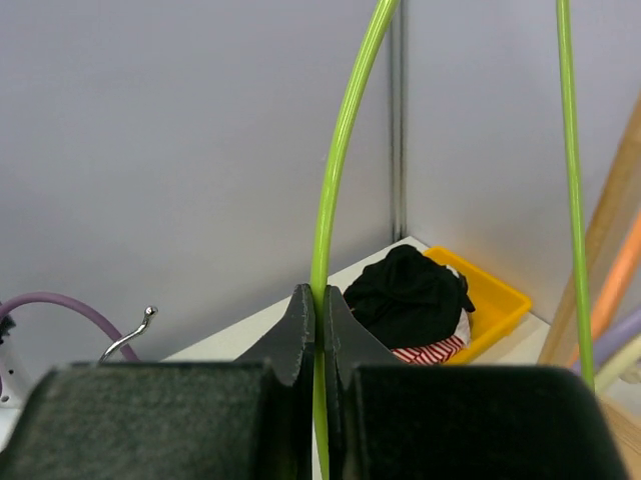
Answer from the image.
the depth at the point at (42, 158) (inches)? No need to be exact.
Depth: 22 inches.
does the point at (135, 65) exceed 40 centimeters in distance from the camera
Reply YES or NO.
YES
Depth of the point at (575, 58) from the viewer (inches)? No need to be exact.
Somewhere near 21 inches.
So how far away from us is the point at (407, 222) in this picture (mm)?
I'd say 1030 millimeters.
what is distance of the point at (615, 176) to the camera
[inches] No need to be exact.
It's roughly 13 inches from the lens.
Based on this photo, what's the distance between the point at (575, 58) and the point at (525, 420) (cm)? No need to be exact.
approx 66 centimeters
